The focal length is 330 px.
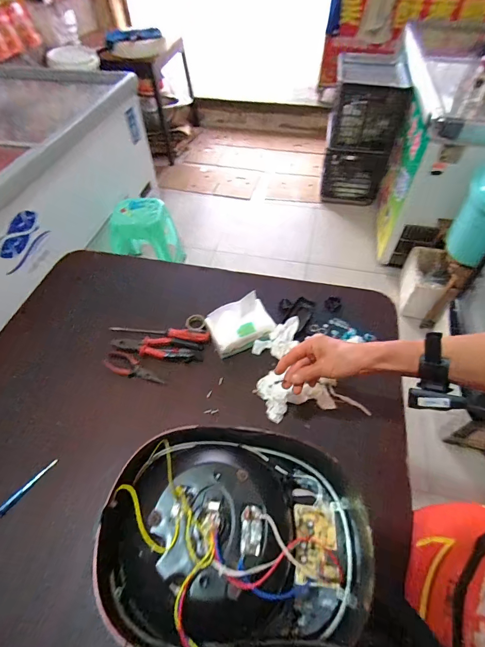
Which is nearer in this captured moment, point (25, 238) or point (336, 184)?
point (25, 238)

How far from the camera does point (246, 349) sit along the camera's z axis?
76.0 cm

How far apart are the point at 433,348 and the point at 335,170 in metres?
2.017

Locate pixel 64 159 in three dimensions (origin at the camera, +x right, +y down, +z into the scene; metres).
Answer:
(-0.978, -0.899, 1.808)

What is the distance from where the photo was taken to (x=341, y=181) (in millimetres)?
2192

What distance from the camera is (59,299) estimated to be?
900mm

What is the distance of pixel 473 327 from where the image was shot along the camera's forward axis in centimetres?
147.4

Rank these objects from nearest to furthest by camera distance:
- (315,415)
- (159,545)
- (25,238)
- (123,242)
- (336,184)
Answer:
(159,545) → (315,415) → (25,238) → (123,242) → (336,184)

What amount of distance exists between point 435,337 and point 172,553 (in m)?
0.437

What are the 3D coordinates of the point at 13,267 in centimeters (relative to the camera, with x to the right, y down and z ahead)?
(-86.7, -21.4, 124.6)

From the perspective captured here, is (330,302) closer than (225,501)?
No

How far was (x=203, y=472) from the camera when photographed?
440 millimetres

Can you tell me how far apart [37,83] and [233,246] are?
161.3cm

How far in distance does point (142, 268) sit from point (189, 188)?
1.714 m

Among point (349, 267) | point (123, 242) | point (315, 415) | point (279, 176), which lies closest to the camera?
point (315, 415)

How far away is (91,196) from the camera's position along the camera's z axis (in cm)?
199.3

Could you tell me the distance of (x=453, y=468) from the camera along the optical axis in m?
1.275

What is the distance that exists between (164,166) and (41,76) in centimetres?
90.6

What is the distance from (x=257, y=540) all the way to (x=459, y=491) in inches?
47.82

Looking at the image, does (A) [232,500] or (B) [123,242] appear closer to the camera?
(A) [232,500]

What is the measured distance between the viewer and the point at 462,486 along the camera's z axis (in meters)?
1.245

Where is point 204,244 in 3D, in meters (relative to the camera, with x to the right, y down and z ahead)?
(-0.239, -0.490, 2.053)

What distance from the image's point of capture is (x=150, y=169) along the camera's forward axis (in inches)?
84.92
